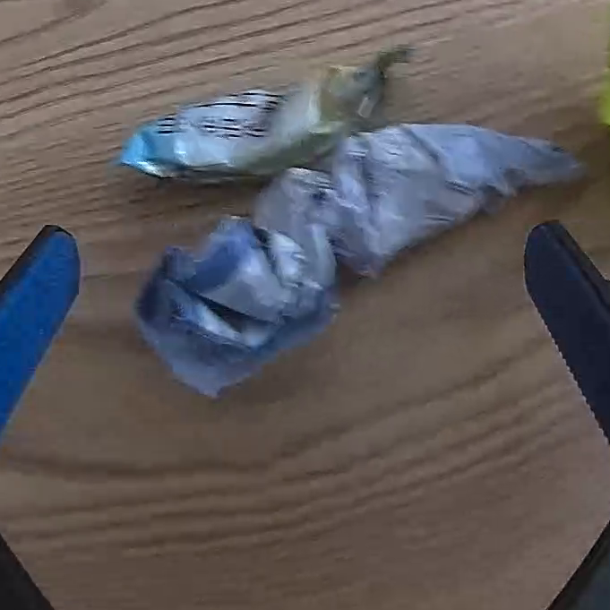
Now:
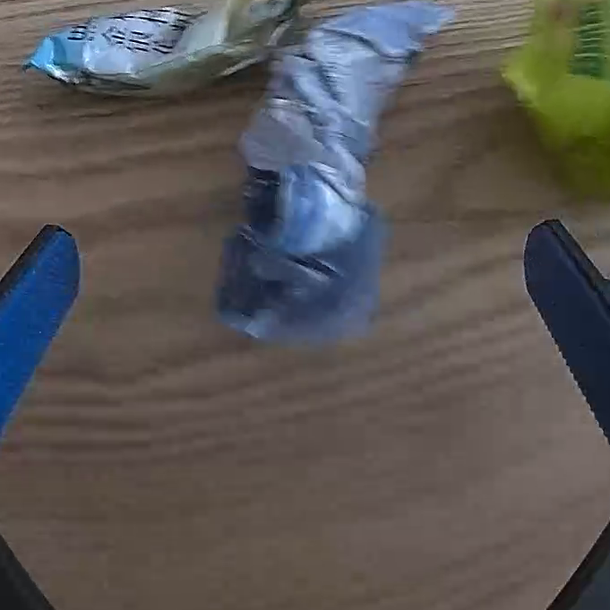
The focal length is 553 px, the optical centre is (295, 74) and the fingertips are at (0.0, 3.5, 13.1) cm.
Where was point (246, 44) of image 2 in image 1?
[340, 119]
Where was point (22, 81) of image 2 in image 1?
[110, 177]
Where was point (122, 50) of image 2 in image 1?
[215, 139]
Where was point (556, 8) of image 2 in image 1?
out of view
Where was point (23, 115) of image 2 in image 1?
[117, 213]
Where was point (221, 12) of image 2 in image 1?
[310, 89]
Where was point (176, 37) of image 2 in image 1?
[268, 119]
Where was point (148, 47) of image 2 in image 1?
[241, 133]
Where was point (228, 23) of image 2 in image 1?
[320, 101]
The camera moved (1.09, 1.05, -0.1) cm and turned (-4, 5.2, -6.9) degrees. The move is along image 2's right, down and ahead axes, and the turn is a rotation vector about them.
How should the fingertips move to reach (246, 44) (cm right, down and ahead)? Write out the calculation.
Match in image 1: (340, 119)
Lens distortion: small
Without the rotation = (340, 119) rotated by (4, -5.2, 6.9) degrees = (286, 82)
Shift in x = 286 - 246 = 40 px
Pixels from centre = 286 - 295 = -9 px
Depth = (focal length * move right - pixels from centre * move ahead) / shift = (553 * 1.09 - (-9) * (-0.1)) / 40 = (602.77 - 0.9) / 40 = 601.87 / 40 = 15.0 cm
Right of the camera = (x - centre x) * depth / focal length = (246 - 295) * 15.0 / 553 = -1.3 cm
Down from the camera = (y - centre y) * depth / focal length = (44 - 74) * 15.0 / 553 = -0.8 cm
Offset = (right, down, depth) - fingertips = (-1.3, -0.8, 15.0) - (0.0, 3.5, 13.1) = (-1.3, -4.3, 1.9) cm
Between the fingers? no
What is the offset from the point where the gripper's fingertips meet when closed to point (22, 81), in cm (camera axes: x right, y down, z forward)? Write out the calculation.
Match in image 1: (110, 177)
Lens distortion: too large to triangulate
Estimated depth ~ 15.9 cm
Right of the camera ~ -8.6 cm
Down from the camera ~ 0.2 cm
Offset = (right, down, depth) - fingertips = (-8.6, 0.2, 15.9) - (0.0, 3.5, 13.1) = (-8.6, -3.3, 2.8) cm
Between the fingers? no
